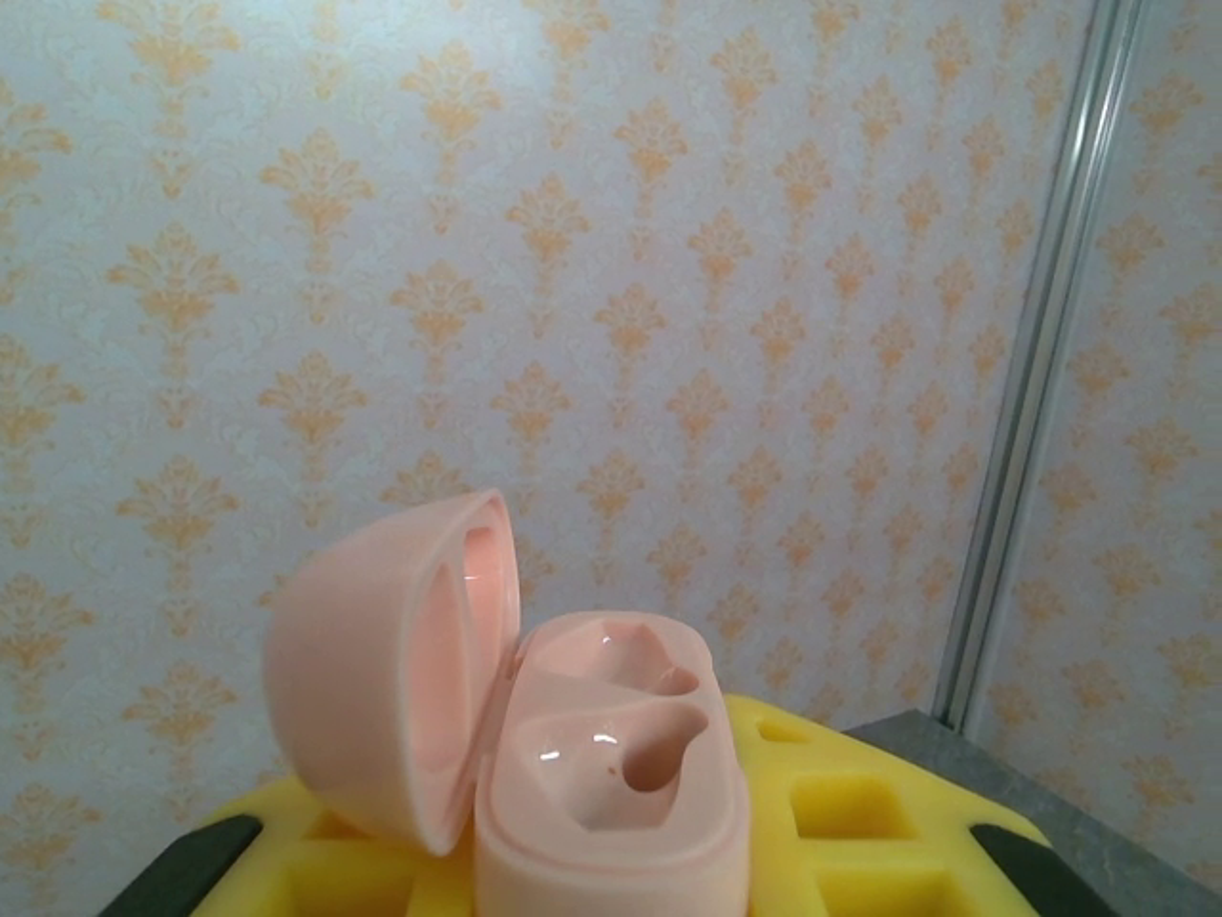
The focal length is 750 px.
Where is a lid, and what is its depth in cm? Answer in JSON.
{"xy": [382, 669], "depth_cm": 5.3}
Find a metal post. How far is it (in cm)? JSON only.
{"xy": [1041, 362], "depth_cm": 76.3}
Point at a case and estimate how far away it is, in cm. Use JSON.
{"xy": [611, 803], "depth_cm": 6.3}
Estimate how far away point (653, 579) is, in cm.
61.3
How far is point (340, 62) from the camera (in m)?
0.41
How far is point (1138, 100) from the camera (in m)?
0.70
